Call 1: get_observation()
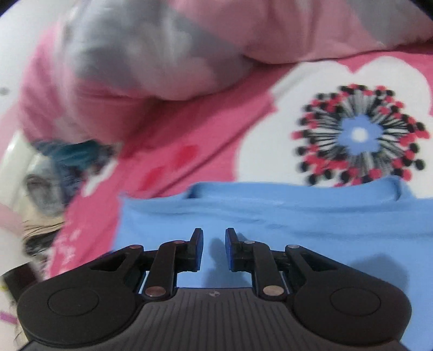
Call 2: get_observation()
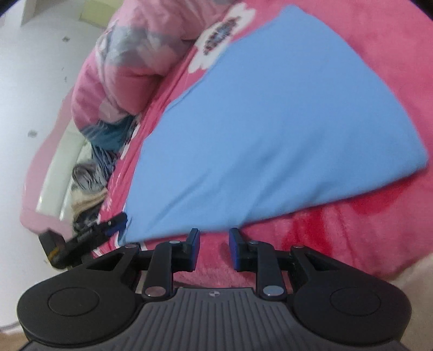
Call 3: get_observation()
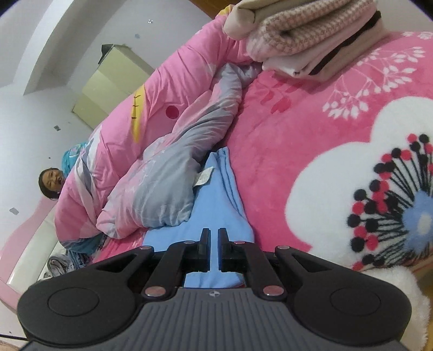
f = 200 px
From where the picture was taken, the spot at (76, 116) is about 2.084 m away.
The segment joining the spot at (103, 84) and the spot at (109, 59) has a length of 0.312 m.
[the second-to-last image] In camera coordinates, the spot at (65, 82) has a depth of 1.239 m.
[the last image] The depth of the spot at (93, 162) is 0.641 m.
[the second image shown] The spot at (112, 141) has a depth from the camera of 0.795 m.
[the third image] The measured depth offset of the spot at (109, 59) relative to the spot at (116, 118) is 1.072 m.
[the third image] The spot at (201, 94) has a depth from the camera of 0.613 m.
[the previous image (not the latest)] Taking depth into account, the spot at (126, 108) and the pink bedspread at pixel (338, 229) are 0.758 m apart.
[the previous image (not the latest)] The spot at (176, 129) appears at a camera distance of 0.356 m.
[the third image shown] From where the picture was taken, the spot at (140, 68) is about 1.824 m away.
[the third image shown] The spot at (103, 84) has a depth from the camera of 1.880 m.
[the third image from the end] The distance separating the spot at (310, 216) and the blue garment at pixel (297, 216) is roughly 0.010 m.
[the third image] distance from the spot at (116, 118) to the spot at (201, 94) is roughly 0.321 m
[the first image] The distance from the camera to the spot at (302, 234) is 0.135 m.
